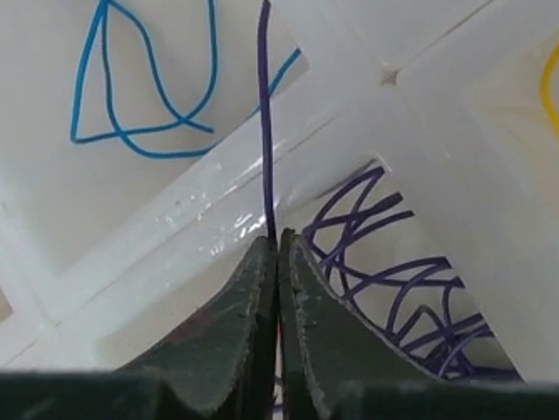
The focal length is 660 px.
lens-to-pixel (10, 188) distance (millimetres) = 182
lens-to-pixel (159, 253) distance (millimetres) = 158
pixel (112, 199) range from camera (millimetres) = 198
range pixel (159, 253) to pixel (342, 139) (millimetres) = 56
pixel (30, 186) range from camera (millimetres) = 181
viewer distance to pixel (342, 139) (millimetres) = 127
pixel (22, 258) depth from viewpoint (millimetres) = 185
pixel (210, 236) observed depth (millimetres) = 150
